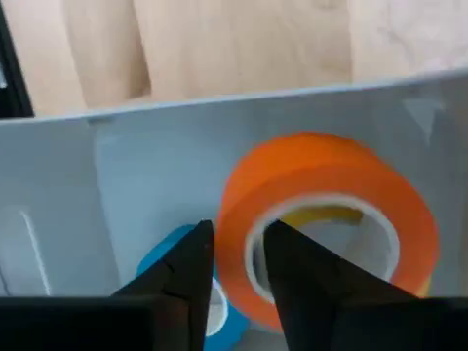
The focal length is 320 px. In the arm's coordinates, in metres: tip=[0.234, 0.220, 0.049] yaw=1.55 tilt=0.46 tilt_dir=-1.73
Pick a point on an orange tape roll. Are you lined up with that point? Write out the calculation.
Orange tape roll: pixel (322, 211)
Spot straight below the gripper: (237, 231)
Offset right in the picture ≈ 0.026 m
Offset up in the picture ≈ 0.010 m
Picture right, in the arm's axes = (cos(yaw), sin(yaw)) = (cos(1.55), sin(1.55)) = (0.021, 1.000)
Picture up, in the arm's axes = (-sin(yaw), cos(yaw)) = (-1.000, 0.021)
Move = offset right × picture right + offset up × picture up = 0.026 × (0.021, 1.000) + 0.010 × (-1.000, 0.021) = (-0.009, 0.026) m
Target = tip + move = (0.234, 0.220) + (-0.009, 0.026) = (0.225, 0.246) m
Length of the move = √((-0.009)² + 0.026²) = 0.028 m
Lined up (within 0.02 m)? 0.028 ≥ 0.02, so no
